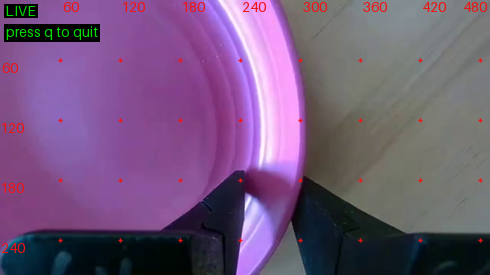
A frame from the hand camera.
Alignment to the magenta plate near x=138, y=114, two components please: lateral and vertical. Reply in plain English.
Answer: The offset is 58 mm left and 28 mm up.
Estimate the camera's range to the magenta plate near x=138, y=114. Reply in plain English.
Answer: Close to 110 mm.
